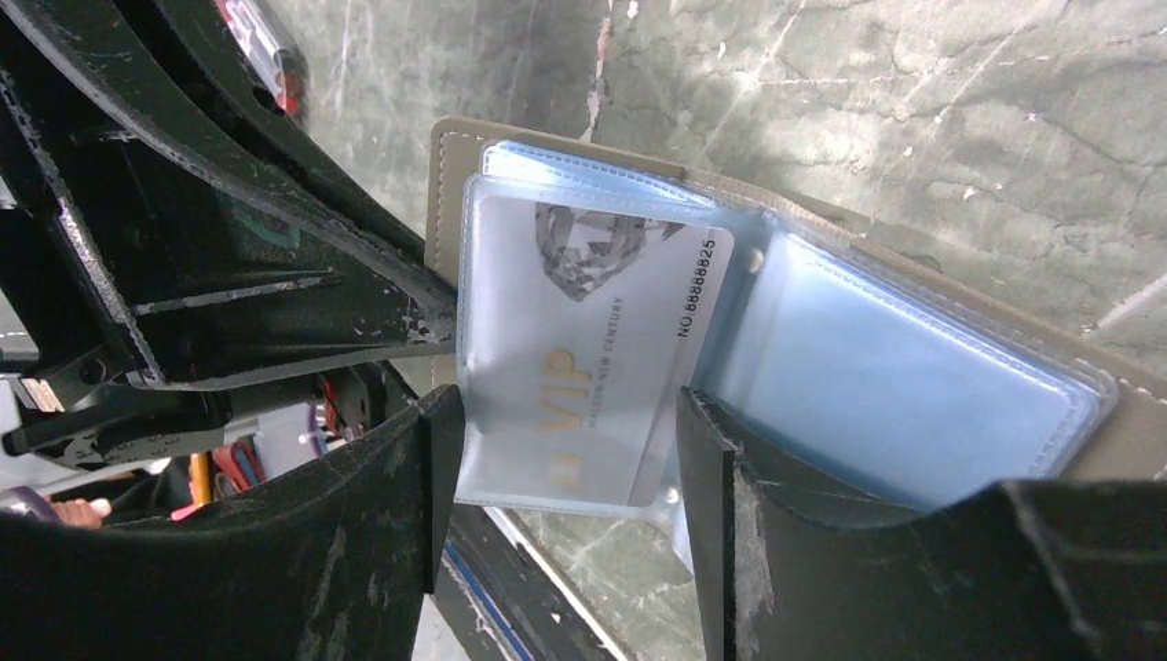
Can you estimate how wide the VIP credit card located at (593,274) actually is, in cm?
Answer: 5.3 cm
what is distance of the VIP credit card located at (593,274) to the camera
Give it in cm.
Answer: 12.4 cm
